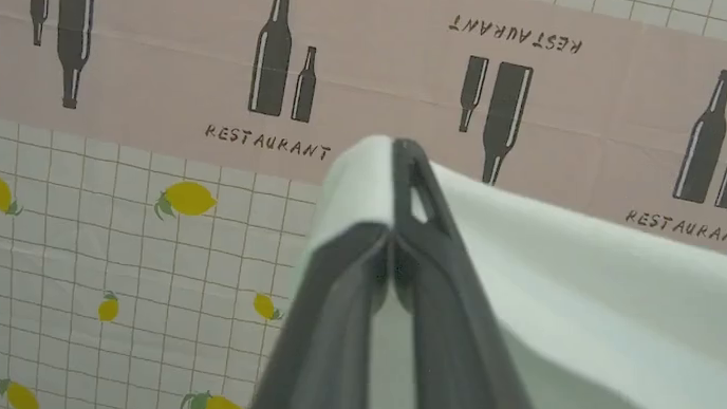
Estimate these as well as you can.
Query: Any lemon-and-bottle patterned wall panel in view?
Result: Yes
